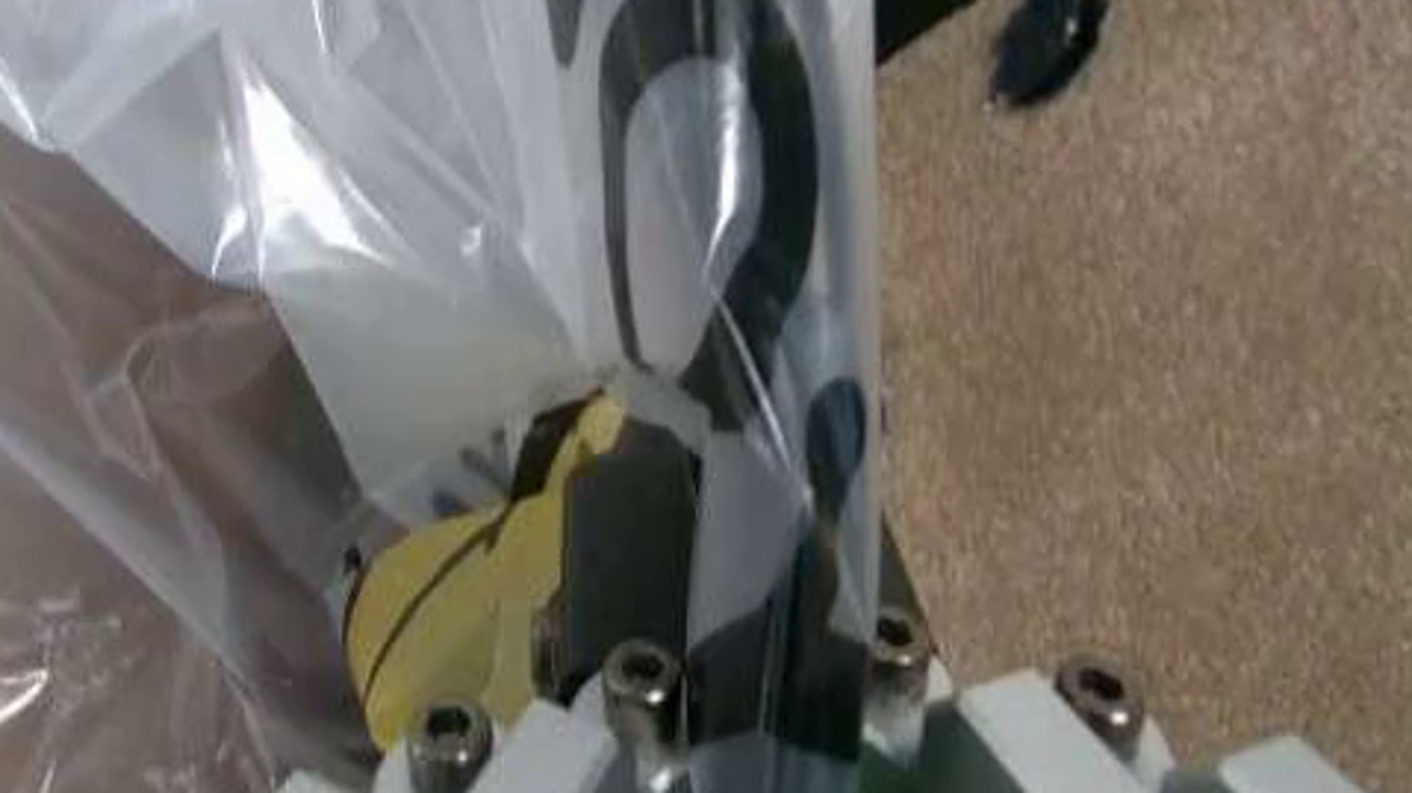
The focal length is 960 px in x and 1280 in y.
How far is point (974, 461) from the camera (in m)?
0.419
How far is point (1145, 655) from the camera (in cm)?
35.3
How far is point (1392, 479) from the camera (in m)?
0.325
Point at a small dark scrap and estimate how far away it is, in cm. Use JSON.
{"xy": [1047, 39], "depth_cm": 45.4}
